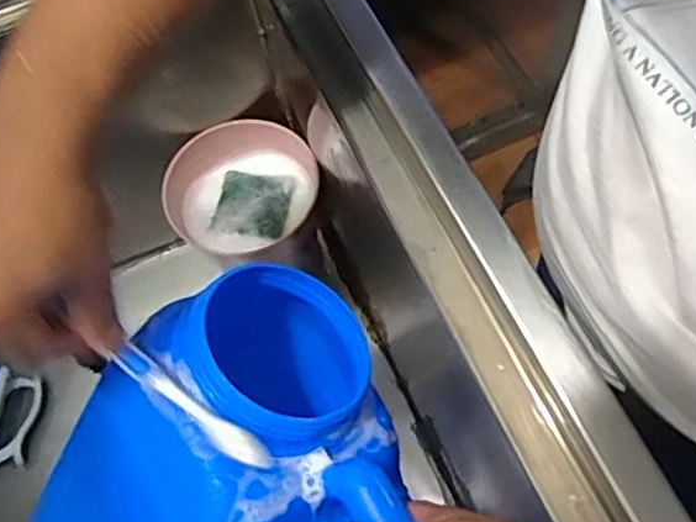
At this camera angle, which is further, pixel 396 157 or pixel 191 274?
pixel 191 274

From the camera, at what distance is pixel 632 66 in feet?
0.864

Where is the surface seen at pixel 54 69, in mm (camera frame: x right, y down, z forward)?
(-123, -81, 305)

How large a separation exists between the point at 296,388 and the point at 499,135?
3.784 feet

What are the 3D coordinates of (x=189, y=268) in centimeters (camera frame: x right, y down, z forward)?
(-19.0, 0.7, 88.0)

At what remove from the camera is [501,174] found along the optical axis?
4.760ft

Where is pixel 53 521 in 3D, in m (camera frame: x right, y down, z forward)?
(-0.213, 0.188, 0.548)

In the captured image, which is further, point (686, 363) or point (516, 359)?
point (516, 359)

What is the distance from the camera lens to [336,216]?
893mm

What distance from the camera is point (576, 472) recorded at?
0.378 meters

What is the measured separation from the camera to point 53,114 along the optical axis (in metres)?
0.311

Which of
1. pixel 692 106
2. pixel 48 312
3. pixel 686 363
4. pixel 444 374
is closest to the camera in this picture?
pixel 692 106

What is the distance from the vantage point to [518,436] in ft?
1.295

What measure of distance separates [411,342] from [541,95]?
956 mm

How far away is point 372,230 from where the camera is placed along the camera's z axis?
0.882 meters

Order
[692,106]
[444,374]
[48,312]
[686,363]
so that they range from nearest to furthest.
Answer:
[692,106]
[686,363]
[48,312]
[444,374]

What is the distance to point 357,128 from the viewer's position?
0.486 metres

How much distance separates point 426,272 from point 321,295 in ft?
0.250

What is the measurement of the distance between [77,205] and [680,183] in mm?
259

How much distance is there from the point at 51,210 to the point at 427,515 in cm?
24.4

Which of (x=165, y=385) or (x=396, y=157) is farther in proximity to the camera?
(x=396, y=157)

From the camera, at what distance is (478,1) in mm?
1602

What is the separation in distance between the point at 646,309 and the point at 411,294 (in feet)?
1.818
